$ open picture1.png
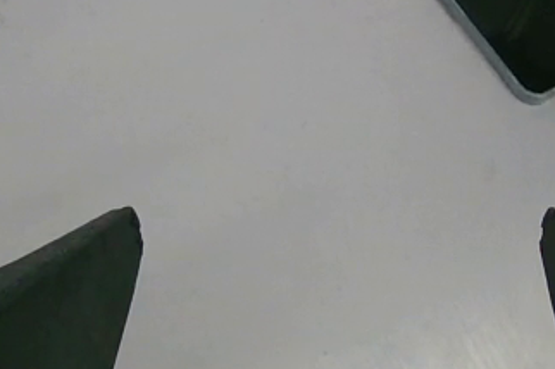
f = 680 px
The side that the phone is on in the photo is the right.
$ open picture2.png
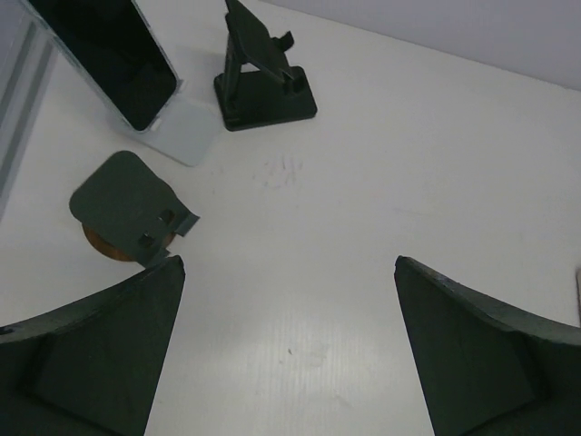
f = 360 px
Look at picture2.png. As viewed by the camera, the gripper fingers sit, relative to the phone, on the right.
